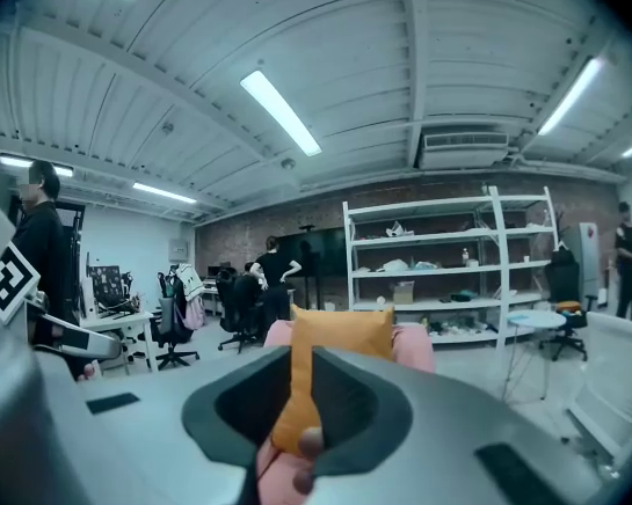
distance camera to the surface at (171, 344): 1.44 meters
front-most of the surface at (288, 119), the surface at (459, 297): the surface at (288, 119)
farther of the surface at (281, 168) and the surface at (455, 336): the surface at (281, 168)
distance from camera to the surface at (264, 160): 2.28 meters
